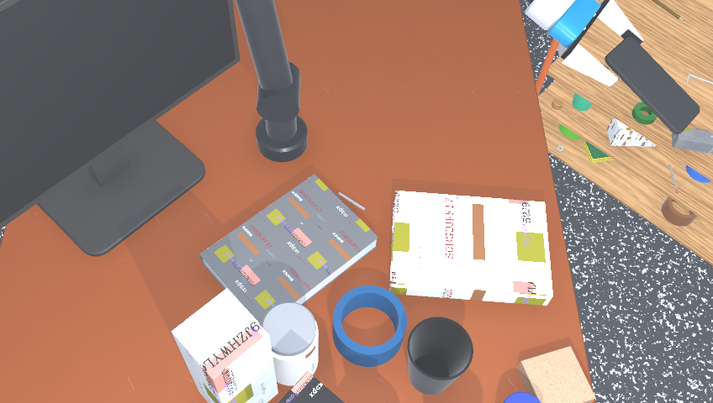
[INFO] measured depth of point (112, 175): 108.6 centimeters
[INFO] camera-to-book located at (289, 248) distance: 102.6 centimeters
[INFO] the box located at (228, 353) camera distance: 75.1 centimeters
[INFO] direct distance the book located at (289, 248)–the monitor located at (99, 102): 32.3 centimeters
